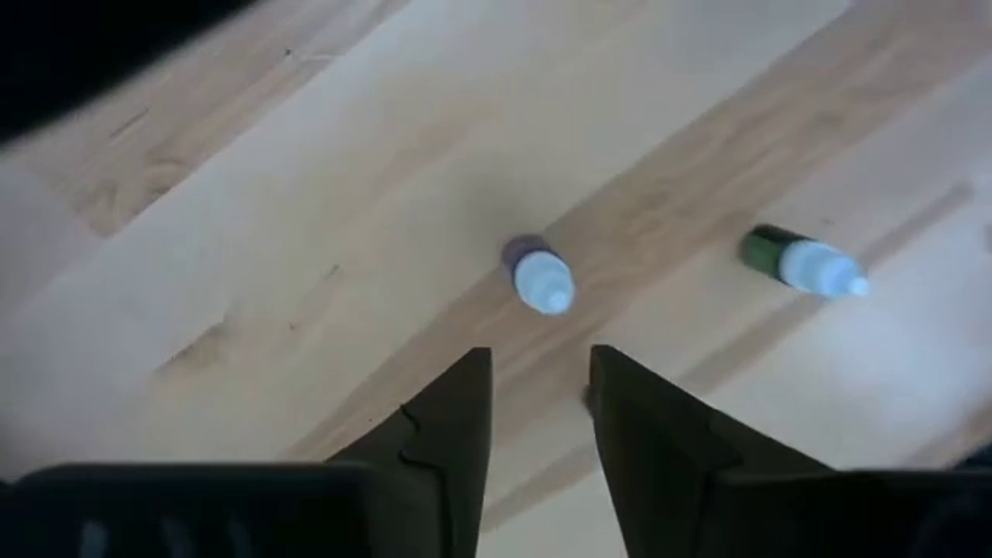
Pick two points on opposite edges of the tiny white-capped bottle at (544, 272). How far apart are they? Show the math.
Actual size ~ 1.7 cm
Edge pixels: (515, 286), (566, 263)
Apparent size = sqrt((566 - 515)**2 + (286 - 263)**2) = 56 px
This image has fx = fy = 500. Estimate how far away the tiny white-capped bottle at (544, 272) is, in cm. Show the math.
Depth = focal length * actual size / apparent size = 500 * 1.7 / 56 = 15.2 cm
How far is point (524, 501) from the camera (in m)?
0.227
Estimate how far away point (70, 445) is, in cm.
18.7
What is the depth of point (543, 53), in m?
0.166
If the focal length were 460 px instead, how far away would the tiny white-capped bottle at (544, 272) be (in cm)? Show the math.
Depth = focal length * actual size / apparent size = 460 * 1.7 / 56 = 14.0 cm
